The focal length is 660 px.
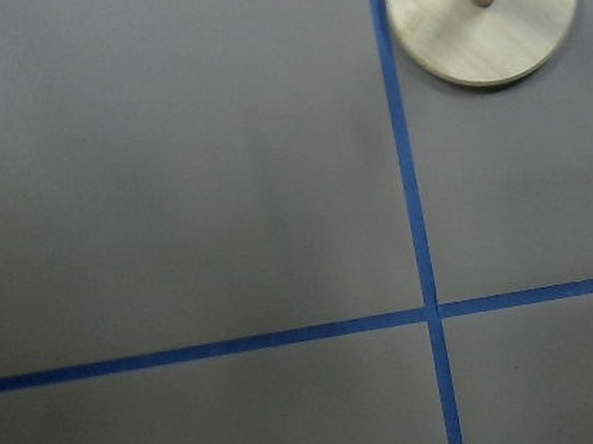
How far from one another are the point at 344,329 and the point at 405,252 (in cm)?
6.7

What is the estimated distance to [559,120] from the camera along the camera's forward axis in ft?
1.45

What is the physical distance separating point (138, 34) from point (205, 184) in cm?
11.3

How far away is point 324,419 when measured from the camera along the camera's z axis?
1.461 ft

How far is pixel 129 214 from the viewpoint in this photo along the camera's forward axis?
18.36 inches

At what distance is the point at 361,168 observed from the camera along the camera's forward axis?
45.2 centimetres

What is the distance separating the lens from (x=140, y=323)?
0.46 meters

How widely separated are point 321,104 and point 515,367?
22.3 centimetres

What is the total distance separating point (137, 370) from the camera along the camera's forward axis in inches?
18.10

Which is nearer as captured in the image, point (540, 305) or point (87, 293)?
point (540, 305)

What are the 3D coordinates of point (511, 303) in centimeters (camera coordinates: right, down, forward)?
(14.5, 5.5, 43.7)

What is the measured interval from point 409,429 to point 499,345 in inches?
3.30

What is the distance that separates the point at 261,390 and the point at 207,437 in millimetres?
50

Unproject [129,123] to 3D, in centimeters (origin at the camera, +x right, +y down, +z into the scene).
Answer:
(-11.5, -6.8, 47.0)

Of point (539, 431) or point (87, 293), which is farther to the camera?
point (87, 293)

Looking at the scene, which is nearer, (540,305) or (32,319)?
(540,305)

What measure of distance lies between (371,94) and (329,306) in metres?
0.15

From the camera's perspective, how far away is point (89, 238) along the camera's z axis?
468mm

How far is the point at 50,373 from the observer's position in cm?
46.5

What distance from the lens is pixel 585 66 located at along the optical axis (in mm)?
441

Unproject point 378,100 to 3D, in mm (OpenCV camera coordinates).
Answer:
(56, -83, 454)
